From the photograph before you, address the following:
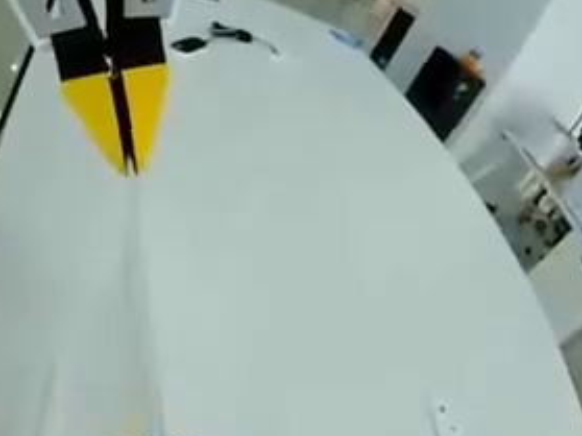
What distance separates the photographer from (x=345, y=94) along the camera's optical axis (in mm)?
1211

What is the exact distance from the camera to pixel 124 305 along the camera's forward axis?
412 millimetres

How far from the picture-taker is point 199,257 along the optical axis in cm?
51.2

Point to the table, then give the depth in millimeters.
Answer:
(320, 322), 546 millimeters

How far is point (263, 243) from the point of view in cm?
59.2

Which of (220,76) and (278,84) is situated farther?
(278,84)

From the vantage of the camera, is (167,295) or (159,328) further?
(167,295)

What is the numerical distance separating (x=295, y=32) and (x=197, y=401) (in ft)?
4.46

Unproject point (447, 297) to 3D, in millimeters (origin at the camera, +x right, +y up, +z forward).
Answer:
(291, -136, 761)

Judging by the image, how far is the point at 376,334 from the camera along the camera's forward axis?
0.59 metres

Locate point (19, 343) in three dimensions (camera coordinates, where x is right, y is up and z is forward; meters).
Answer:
(-0.232, -0.113, 0.322)

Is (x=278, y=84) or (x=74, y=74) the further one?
(x=278, y=84)

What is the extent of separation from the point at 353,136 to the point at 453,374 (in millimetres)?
578

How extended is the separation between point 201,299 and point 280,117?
0.52m

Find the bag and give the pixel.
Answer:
(144, 301)

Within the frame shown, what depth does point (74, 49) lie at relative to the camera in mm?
153

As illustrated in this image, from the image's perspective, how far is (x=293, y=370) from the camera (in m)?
0.47

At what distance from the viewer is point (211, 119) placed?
74.5 centimetres

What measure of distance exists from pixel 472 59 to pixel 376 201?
2.28 m
